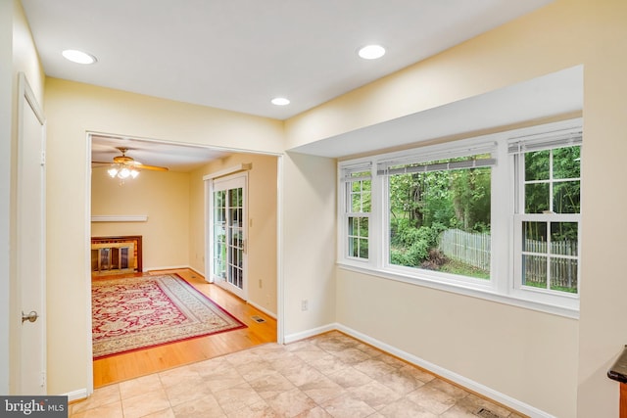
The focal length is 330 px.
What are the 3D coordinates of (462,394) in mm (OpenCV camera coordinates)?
(1154, 1430, 2518)

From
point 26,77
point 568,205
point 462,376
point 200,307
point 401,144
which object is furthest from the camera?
point 200,307

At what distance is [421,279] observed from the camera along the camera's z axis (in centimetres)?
297

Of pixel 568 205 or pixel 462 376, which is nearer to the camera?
pixel 568 205

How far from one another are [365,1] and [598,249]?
5.06 feet

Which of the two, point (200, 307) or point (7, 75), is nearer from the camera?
point (7, 75)

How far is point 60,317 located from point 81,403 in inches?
25.9

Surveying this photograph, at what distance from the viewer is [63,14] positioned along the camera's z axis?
1646 millimetres

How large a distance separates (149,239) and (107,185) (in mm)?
1464

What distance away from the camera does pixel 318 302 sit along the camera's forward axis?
3.80 m

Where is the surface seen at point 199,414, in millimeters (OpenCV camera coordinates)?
(-798, 1439, 2279)

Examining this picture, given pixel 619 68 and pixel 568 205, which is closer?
pixel 619 68

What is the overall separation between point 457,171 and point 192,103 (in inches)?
96.6

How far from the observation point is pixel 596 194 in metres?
1.44

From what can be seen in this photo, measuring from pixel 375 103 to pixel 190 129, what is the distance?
5.50ft

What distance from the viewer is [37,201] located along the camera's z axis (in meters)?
2.05

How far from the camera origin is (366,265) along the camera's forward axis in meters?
3.63

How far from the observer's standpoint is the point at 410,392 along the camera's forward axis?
2.55 m

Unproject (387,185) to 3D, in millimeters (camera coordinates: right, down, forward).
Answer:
(793, -252, 3496)

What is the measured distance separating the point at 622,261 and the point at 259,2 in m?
1.98

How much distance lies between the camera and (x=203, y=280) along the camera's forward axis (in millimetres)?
6559

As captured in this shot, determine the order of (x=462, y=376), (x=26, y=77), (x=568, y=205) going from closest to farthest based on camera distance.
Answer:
1. (x=26, y=77)
2. (x=568, y=205)
3. (x=462, y=376)

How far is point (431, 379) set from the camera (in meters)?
2.74
